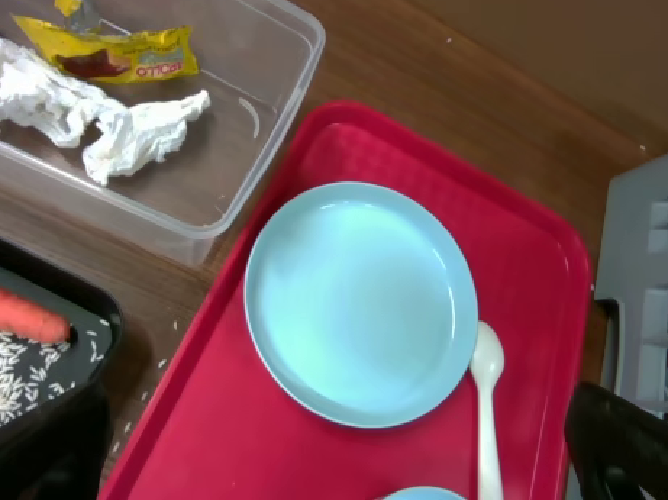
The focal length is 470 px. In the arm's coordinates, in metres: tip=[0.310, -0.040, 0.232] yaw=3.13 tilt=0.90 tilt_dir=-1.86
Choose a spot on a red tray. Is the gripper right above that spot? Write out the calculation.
Red tray: at (228, 442)
Where the gripper would land: (220, 426)
Error right in the picture ≈ 0.007 m
Error up in the picture ≈ -0.010 m
Picture right, in the arm's axes = (cos(yaw), sin(yaw)) = (cos(3.13), sin(3.13)) = (-1.000, 0.012)
Picture up, in the arm's axes = (-sin(yaw), cos(yaw)) = (-0.012, -1.000)
Move = error right × picture right + error up × picture up = 0.007 × (-1.000, 0.012) + (-0.010) × (-0.012, -1.000) = (-0.007, 0.010) m
Goal = tip + move = (0.310, -0.040) + (-0.007, 0.010) = (0.303, -0.030) m
Distance to move = √((-0.007)² + 0.010²) = 0.012 m
Lined up (within 0.02 m)? 0.012 < 0.02, so yes
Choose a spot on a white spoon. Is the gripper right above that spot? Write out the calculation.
White spoon: at (489, 361)
Where the gripper would land: (220, 426)
Error right in the picture ≈ 0.204 m
Error up in the picture ≈ 0.051 m
Picture right, in the arm's axes = (cos(yaw), sin(yaw)) = (cos(3.13), sin(3.13)) = (-1.000, 0.012)
Picture up, in the arm's axes = (-sin(yaw), cos(yaw)) = (-0.012, -1.000)
Move = error right × picture right + error up × picture up = 0.204 × (-1.000, 0.012) + 0.051 × (-0.012, -1.000) = (-0.205, -0.049) m
Goal = tip + move = (0.310, -0.040) + (-0.205, -0.049) = (0.105, -0.089) m
Distance to move = √((-0.205)² + (-0.049)²) = 0.211 m
Lined up (within 0.02 m)? 0.211 ≥ 0.02, so no
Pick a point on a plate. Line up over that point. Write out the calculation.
Plate: at (362, 297)
Where the gripper would land: (220, 426)
Error right in the picture ≈ 0.100 m
Error up in the picture ≈ 0.096 m
Picture right, in the arm's axes = (cos(yaw), sin(yaw)) = (cos(3.13), sin(3.13)) = (-1.000, 0.012)
Picture up, in the arm's axes = (-sin(yaw), cos(yaw)) = (-0.012, -1.000)
Move = error right × picture right + error up × picture up = 0.100 × (-1.000, 0.012) + 0.096 × (-0.012, -1.000) = (-0.101, -0.095) m
Goal = tip + move = (0.310, -0.040) + (-0.101, -0.095) = (0.209, -0.135) m
Distance to move = √((-0.101)² + (-0.095)²) = 0.139 m
Lined up before the move (within 0.02 m)? 0.139 ≥ 0.02, so no
